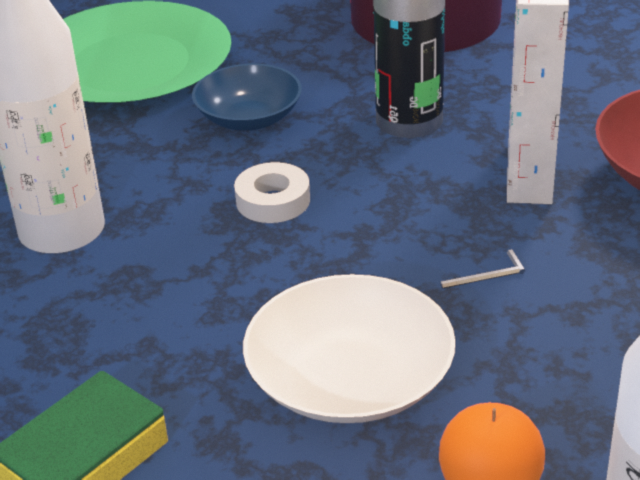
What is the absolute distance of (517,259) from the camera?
1.04 metres

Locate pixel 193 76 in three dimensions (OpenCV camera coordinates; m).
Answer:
(-0.129, -0.166, 1.288)

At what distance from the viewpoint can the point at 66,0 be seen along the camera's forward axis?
1471 mm

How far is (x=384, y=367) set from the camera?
3.114ft

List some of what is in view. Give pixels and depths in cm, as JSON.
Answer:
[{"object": "plate", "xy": [144, 49], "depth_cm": 136.0}, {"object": "hex key", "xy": [487, 275], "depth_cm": 102.9}]

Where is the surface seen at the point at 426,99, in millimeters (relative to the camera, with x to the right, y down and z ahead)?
(100, -131, 1184)

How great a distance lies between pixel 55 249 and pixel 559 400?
1.464ft

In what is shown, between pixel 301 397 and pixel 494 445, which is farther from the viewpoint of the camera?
pixel 301 397

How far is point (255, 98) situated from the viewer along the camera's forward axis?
4.161 ft

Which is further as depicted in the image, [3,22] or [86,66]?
[86,66]

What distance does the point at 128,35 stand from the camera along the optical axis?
1.39 metres

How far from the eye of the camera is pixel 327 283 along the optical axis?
0.98m

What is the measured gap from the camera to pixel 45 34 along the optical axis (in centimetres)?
97.8

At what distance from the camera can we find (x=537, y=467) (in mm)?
816

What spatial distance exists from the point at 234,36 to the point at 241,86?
0.13 m

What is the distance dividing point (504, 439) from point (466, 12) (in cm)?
62.3

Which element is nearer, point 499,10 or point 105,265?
point 105,265

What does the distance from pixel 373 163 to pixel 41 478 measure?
0.47 m
